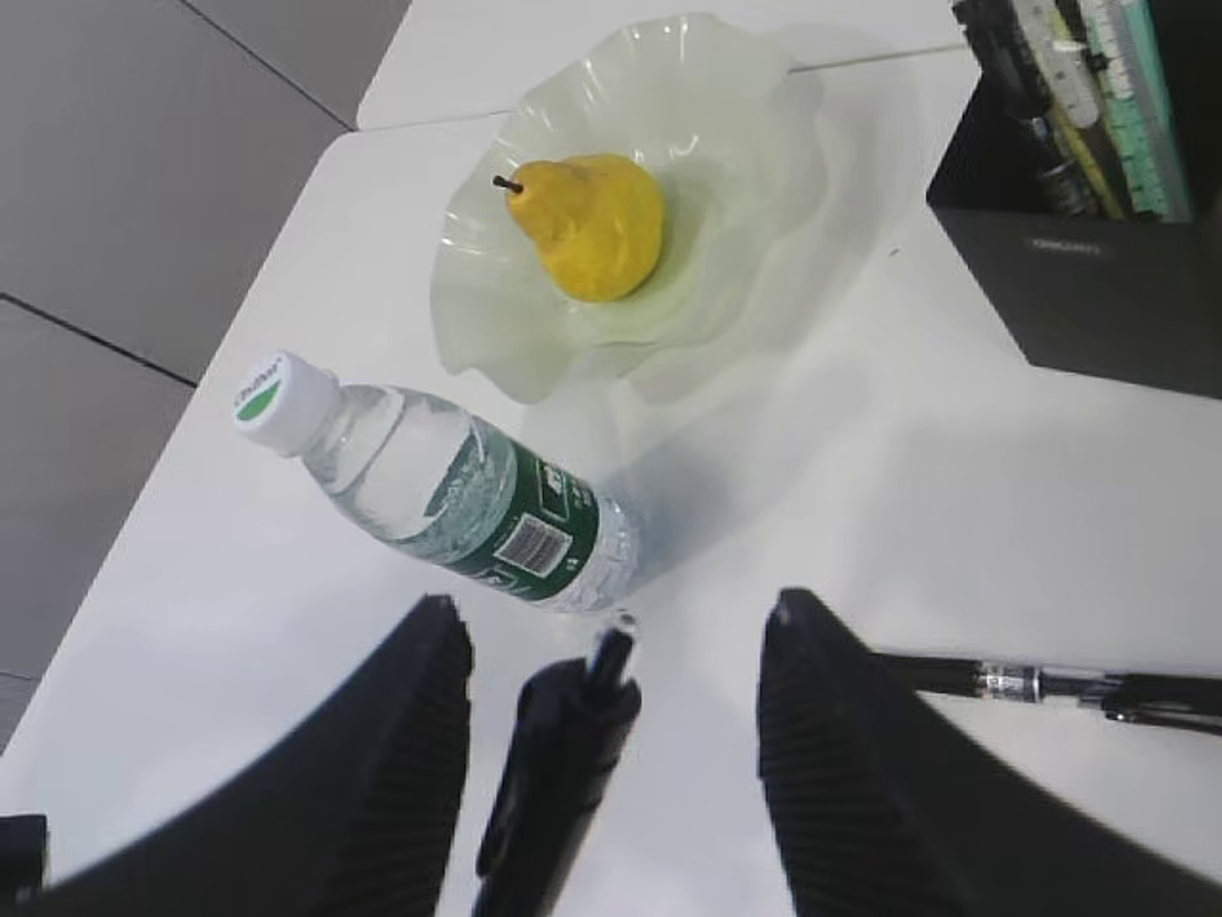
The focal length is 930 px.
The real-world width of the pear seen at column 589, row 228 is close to 6.9 centimetres.
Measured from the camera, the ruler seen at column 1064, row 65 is 27.4 centimetres away.
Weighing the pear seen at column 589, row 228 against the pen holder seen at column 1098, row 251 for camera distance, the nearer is the pen holder.
